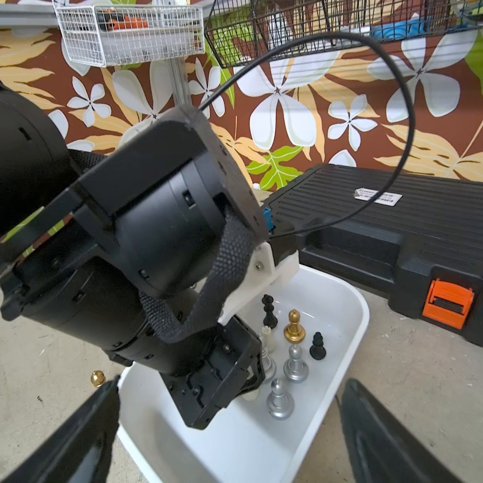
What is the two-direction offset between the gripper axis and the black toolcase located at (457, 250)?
Right 254mm and down 57mm.
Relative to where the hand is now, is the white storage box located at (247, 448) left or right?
Right.
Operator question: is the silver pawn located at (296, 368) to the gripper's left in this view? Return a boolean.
False
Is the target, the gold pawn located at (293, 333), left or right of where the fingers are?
Right.
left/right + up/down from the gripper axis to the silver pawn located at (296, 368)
Right 70mm and down 152mm.
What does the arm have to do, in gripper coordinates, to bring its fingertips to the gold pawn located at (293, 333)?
Right 75mm, down 148mm and forward 181mm.
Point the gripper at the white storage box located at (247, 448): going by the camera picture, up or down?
Down.
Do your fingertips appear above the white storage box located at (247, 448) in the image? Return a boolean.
True.
